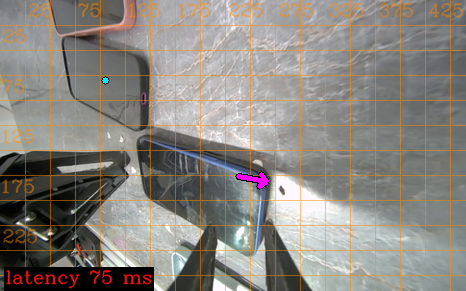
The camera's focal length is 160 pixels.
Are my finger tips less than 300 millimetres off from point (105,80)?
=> Yes
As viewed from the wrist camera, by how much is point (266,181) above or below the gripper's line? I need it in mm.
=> Up: 5 millimetres
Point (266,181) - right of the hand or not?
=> Yes
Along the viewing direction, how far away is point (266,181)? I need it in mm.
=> About 125 millimetres
